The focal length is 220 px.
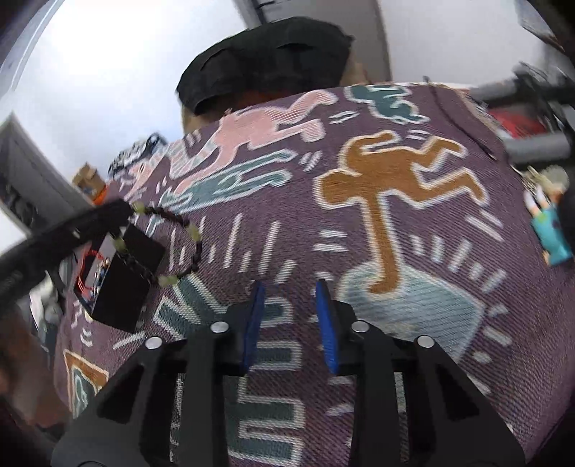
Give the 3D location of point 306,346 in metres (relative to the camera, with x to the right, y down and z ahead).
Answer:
(0.013, 0.081, 0.140)

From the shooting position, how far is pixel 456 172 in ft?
0.567

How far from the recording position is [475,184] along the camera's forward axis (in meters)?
0.158

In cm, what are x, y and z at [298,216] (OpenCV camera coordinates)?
(0.9, -1.3, 20.6)

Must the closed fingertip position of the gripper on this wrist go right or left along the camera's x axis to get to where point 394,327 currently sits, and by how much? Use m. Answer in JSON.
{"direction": "right", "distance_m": 0.071}

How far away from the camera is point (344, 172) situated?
21.7cm

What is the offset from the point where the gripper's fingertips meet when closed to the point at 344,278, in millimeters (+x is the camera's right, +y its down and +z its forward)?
(41, -1, 30)

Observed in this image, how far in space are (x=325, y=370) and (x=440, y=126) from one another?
0.982 feet

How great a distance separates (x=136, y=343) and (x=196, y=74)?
0.610m

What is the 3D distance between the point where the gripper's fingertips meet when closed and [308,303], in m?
0.036

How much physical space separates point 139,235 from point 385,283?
24.4 centimetres

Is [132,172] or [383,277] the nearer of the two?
[383,277]

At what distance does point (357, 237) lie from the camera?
17.4cm

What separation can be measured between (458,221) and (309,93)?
0.956 feet

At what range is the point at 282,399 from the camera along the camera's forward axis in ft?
0.396

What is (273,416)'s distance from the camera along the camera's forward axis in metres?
0.115

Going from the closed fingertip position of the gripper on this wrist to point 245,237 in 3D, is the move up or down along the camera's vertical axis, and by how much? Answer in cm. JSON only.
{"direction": "up", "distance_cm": 2.9}

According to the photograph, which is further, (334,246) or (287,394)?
(334,246)

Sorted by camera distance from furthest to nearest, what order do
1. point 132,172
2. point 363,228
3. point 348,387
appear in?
point 132,172, point 363,228, point 348,387

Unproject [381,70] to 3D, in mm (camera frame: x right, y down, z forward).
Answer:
(686, -1172, 1203)

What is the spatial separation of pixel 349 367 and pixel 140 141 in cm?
211.1

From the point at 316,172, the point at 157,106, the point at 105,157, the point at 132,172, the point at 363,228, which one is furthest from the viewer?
the point at 105,157

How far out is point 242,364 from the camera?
6.6 centimetres

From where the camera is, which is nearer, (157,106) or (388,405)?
(388,405)

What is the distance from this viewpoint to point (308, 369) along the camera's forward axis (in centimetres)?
13.0

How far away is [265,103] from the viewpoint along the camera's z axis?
1.088ft

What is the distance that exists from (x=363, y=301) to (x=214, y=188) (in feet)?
0.733
